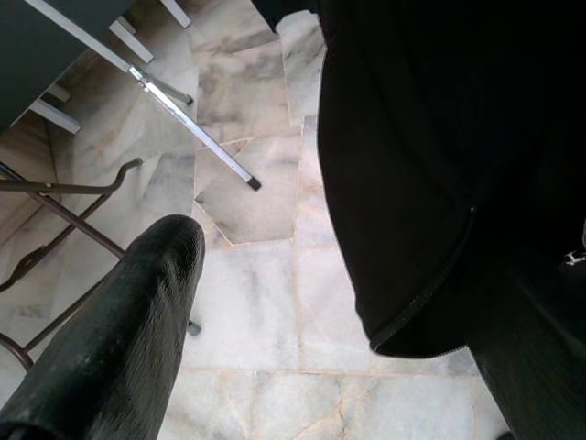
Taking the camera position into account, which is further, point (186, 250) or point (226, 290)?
point (226, 290)

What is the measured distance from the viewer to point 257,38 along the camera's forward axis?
1162 millimetres

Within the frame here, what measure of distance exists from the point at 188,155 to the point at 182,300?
108.3cm

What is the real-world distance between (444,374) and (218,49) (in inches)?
45.16

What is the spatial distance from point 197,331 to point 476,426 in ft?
2.00

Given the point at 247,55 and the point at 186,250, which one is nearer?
the point at 186,250

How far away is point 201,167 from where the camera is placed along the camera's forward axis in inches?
41.93

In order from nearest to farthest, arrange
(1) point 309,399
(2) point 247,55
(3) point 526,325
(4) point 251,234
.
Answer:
(3) point 526,325
(1) point 309,399
(4) point 251,234
(2) point 247,55

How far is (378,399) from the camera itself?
2.256ft

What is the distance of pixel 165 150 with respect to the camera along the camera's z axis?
1166 mm

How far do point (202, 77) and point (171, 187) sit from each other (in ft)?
1.30

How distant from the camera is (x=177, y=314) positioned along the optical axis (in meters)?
0.08

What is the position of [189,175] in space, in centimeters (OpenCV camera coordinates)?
(-30.2, -12.7, 107.6)

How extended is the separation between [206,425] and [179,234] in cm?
87.0

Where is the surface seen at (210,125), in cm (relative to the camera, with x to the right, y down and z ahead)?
(-25.0, -28.4, 111.6)

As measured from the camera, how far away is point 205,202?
3.318ft

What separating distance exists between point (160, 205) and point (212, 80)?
0.44 m

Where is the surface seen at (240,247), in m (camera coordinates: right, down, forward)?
(-0.130, 0.070, 0.913)

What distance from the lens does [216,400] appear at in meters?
0.82

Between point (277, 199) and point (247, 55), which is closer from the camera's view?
point (277, 199)

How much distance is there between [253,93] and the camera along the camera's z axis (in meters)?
1.08

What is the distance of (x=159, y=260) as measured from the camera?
0.07 m

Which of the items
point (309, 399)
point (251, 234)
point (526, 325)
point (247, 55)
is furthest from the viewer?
point (247, 55)
